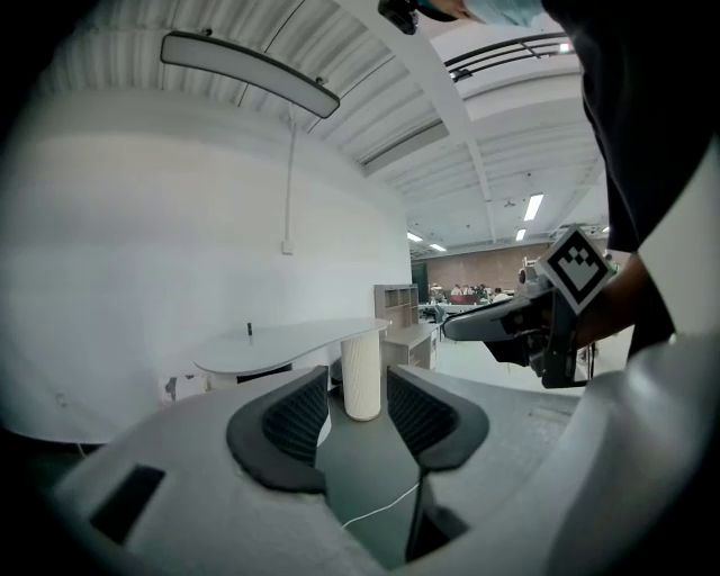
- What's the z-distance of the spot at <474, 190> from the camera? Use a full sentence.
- The distance between the lens and the spot at <474, 190> is 226.6cm.
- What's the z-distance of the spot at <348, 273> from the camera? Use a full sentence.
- The distance between the lens and the spot at <348, 273> is 163.7cm.
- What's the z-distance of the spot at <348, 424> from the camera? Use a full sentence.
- The distance between the lens and the spot at <348, 424> is 104.2cm.
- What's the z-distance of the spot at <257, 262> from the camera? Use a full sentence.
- The distance between the lens and the spot at <257, 262> is 104.0cm.
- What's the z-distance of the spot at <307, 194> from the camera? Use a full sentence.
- The distance between the lens and the spot at <307, 194> is 134.0cm.
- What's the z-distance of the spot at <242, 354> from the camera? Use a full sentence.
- The distance between the lens and the spot at <242, 354> is 59.1cm.
